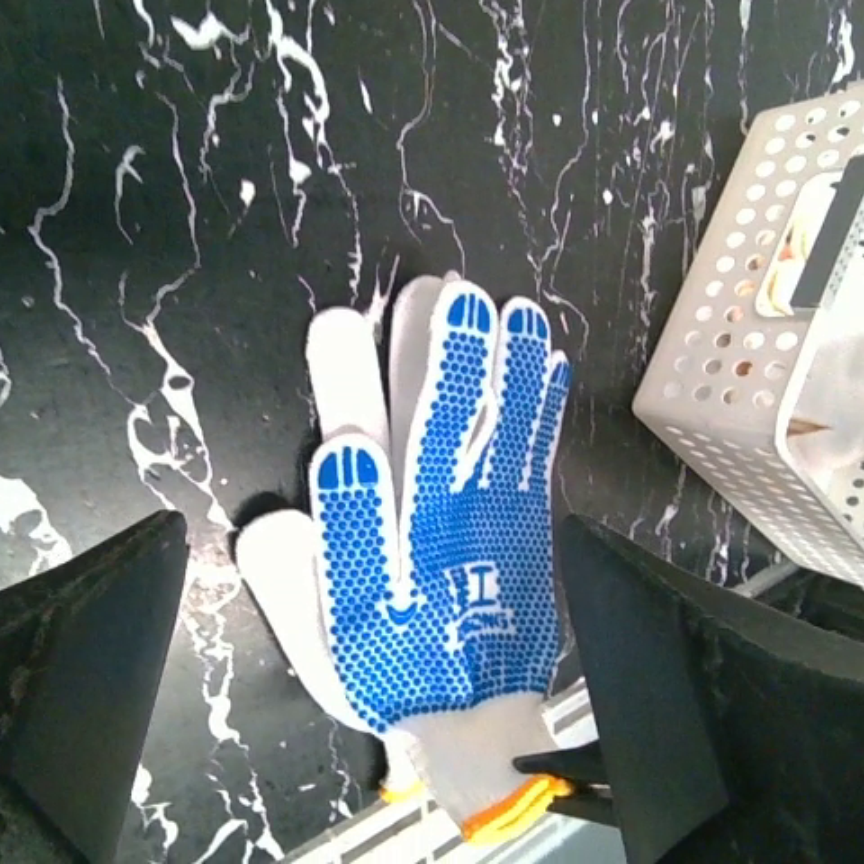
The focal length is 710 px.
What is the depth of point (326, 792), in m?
0.29
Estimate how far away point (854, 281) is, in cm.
43.1
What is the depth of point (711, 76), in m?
0.37
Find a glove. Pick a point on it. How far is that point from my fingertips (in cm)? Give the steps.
Where the fingertips would meet: pixel (371, 526), depth ≈ 14.9 cm
Glove: pixel (443, 625), depth ≈ 27.7 cm
Ahead = object depth - fingertip depth = 27.7 - 14.9 = 12.8 cm
Right of the fingertips ≈ 2.8 cm
Down from the fingertips ≈ 5.5 cm
Total distance = sqrt(ahead^2 + right^2 + down^2) = sqrt(12.8^2 + 2.8^2 + 5.5^2) = 14.2 cm
